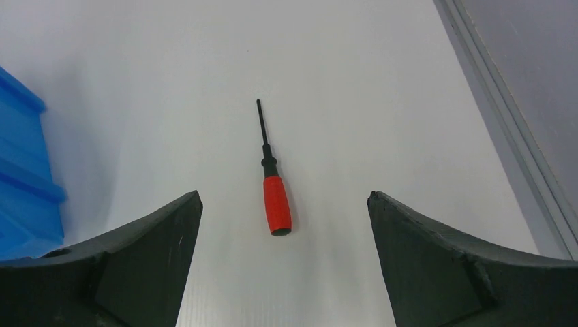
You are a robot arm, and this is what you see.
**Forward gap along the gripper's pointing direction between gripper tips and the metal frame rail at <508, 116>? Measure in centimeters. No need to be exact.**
~17 centimeters.

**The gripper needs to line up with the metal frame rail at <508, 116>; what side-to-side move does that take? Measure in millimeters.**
Right by 251 millimeters.

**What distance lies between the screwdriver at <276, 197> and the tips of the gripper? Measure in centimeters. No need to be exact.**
~12 centimeters.

